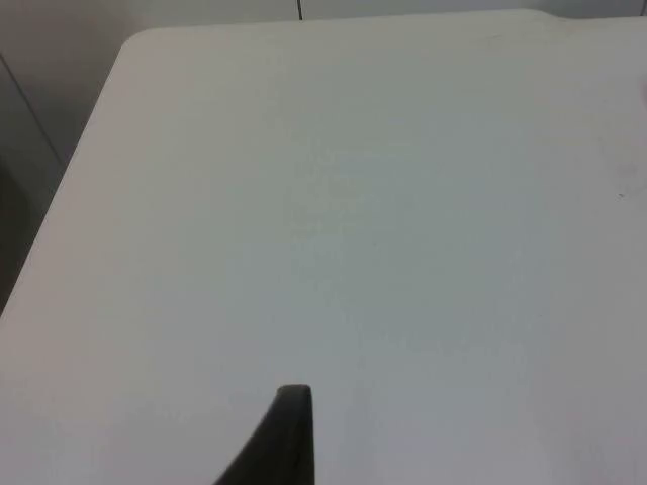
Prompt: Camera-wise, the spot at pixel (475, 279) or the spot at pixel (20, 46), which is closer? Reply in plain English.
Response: Pretty sure it's the spot at pixel (475, 279).

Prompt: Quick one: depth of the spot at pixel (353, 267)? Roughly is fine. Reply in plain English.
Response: It's roughly 0.50 meters from the lens.

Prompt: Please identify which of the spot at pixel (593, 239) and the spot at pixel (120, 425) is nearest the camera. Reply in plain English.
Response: The closer one is the spot at pixel (120, 425).

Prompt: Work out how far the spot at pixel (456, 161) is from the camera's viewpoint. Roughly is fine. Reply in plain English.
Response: Depth: 0.57 meters.

